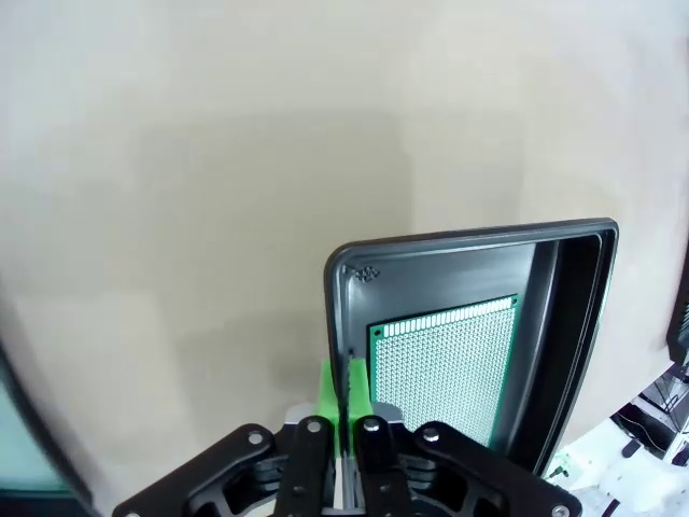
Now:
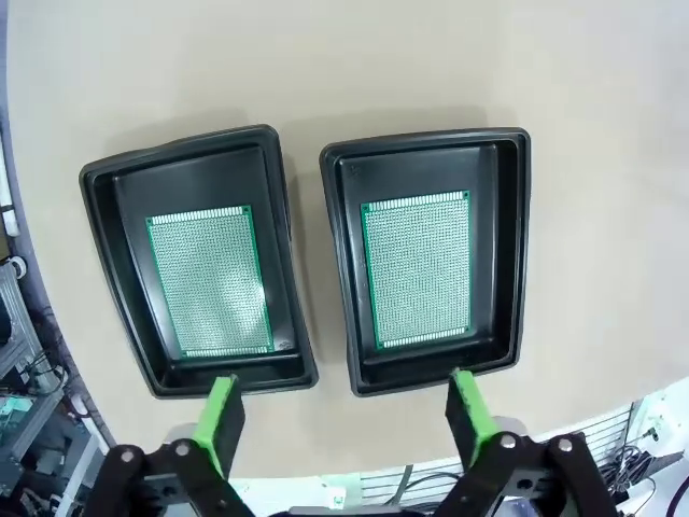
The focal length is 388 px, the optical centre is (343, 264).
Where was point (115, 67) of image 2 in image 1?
out of view
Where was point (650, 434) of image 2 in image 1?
[560, 472]
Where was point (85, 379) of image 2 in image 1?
out of view
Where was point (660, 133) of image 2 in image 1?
[525, 191]
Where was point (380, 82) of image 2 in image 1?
[85, 202]
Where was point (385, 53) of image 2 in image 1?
[88, 160]
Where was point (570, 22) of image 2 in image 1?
[374, 57]
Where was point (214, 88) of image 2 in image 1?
out of view
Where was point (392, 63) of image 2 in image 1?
[97, 172]
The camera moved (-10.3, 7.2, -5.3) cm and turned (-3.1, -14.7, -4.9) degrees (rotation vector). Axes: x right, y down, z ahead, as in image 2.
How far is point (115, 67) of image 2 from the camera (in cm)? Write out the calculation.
Same point in image 1: out of view, so can't triangulate
Depth: about 21.5 cm
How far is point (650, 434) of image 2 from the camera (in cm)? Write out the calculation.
Same point in image 1: (560, 472)
Lens distortion: too large to triangulate
Depth: about 56.9 cm
